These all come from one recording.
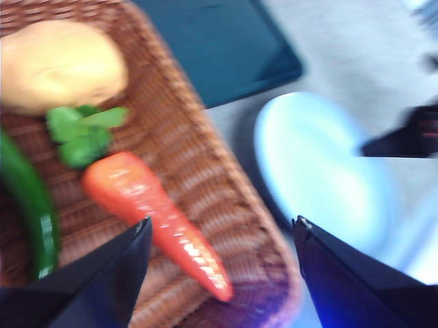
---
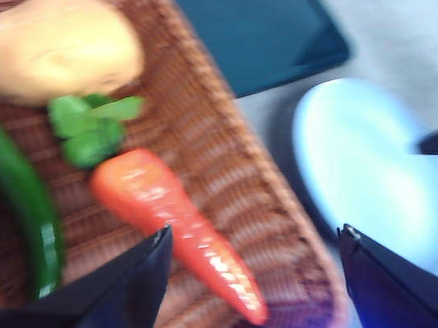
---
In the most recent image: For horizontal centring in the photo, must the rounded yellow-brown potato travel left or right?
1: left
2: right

2

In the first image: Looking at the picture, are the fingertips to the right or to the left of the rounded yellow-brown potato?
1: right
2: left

1

